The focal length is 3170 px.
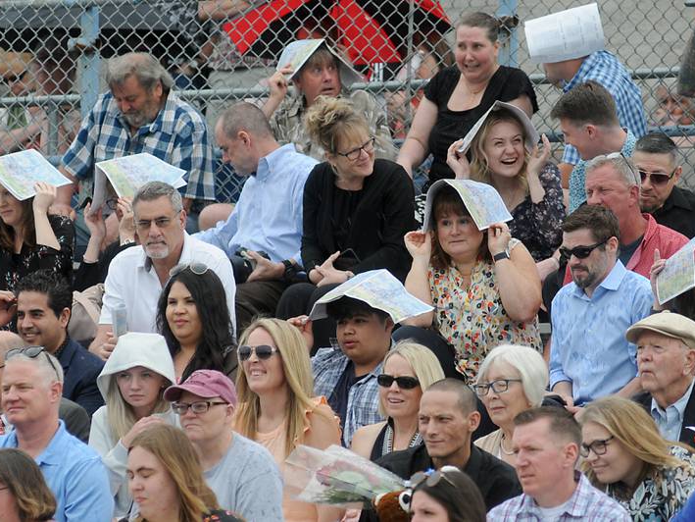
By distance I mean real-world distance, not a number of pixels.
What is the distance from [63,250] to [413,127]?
2.33 metres

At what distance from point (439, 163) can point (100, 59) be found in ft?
13.1

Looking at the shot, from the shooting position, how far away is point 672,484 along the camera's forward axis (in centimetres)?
1243

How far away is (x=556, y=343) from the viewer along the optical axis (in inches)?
613

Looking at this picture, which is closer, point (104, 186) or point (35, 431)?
point (35, 431)

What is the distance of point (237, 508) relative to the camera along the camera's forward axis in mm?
12813

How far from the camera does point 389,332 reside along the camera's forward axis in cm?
1561

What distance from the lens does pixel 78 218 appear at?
21487 mm

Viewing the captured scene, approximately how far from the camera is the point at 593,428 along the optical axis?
12.6 m

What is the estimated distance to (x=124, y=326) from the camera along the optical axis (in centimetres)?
1667

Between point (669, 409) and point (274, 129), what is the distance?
286 inches

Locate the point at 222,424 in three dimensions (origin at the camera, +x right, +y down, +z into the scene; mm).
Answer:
(-521, 678, 13173)

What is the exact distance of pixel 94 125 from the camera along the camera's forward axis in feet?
68.1

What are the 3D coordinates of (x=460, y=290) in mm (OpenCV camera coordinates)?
(570, 151, 16030)

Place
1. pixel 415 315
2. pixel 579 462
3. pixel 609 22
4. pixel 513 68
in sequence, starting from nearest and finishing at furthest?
pixel 579 462 < pixel 415 315 < pixel 513 68 < pixel 609 22

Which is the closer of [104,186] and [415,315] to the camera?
[415,315]

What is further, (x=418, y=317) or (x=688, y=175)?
(x=688, y=175)

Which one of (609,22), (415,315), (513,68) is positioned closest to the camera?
(415,315)

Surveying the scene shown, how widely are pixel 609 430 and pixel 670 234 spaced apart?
372 cm

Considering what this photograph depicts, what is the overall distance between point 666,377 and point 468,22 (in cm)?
577

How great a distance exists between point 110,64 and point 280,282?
2411 millimetres

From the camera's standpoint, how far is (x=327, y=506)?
1320 centimetres

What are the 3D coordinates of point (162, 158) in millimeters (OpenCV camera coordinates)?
(-1187, -656, 20315)
